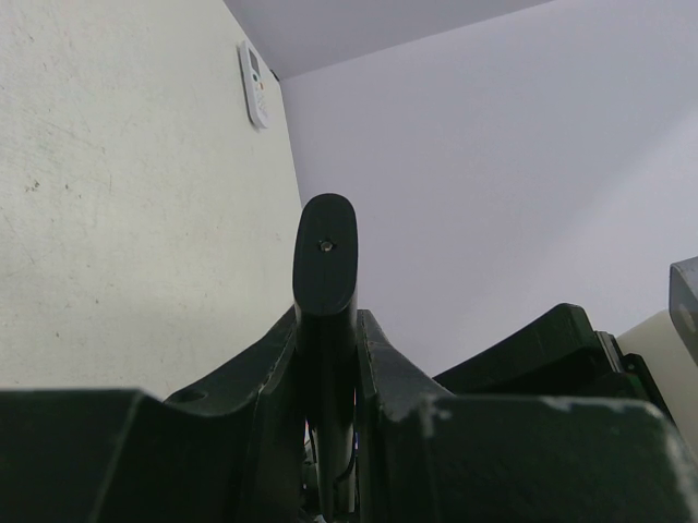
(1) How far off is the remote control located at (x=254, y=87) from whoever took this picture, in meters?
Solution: about 0.689 meters
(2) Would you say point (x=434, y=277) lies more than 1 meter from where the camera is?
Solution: no
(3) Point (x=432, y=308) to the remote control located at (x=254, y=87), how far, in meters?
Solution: about 0.513 meters
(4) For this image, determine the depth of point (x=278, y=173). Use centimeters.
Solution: about 78.0 centimeters
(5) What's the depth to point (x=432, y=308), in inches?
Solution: about 33.2 inches
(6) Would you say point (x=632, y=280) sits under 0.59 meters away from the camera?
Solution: no
